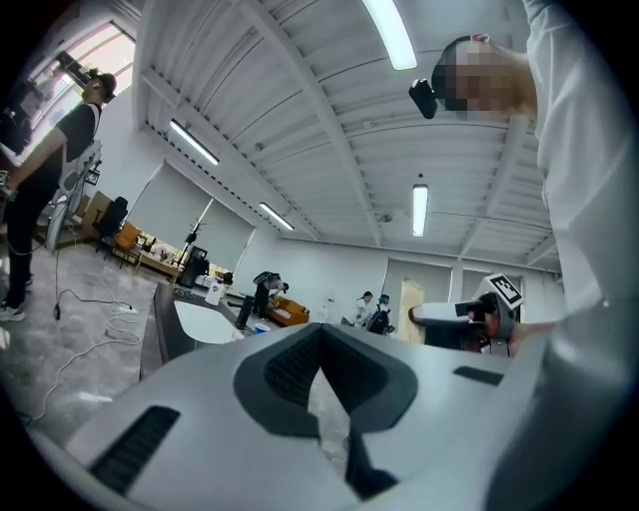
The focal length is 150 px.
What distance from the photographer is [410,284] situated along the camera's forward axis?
197 mm

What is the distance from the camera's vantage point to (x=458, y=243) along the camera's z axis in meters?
2.55

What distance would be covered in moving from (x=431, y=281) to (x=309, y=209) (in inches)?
133.12

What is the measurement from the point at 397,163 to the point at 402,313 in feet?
6.93

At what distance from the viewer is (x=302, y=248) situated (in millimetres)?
4886

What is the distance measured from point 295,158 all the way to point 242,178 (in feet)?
5.60

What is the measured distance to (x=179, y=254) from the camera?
311.2 cm

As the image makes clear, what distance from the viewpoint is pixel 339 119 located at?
1.36m

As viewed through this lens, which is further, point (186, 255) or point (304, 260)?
point (304, 260)

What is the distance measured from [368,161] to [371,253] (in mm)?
2548

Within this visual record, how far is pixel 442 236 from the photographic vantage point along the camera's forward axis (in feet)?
8.52

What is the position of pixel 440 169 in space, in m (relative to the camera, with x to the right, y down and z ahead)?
(1.510, -1.043, 1.427)

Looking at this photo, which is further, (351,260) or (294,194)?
(351,260)

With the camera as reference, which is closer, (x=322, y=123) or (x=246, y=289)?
(x=322, y=123)

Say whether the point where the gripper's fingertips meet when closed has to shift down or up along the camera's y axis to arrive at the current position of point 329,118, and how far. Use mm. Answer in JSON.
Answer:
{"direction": "up", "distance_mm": 1473}

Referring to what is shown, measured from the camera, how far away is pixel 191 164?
2.86m

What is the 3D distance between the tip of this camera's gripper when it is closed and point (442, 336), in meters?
0.17

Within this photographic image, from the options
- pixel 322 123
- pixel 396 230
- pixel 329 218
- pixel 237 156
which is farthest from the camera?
pixel 329 218

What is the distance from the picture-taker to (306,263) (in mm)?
4573

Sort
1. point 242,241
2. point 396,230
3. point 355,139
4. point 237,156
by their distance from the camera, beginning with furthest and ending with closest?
point 242,241
point 396,230
point 237,156
point 355,139

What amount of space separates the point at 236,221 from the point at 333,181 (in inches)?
133.42

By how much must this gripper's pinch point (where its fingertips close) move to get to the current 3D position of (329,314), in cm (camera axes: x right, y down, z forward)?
(26.9, 151.9, 354.7)

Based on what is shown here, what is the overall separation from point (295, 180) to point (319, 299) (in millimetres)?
2963

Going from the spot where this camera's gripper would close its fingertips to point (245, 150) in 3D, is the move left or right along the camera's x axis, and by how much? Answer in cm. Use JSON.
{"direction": "left", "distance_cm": 131.3}

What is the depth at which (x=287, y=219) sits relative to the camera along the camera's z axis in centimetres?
436.2

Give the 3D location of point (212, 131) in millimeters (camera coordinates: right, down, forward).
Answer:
(-1779, -2035, 1783)

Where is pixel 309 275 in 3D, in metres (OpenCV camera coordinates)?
(-0.292, 0.671, 4.355)
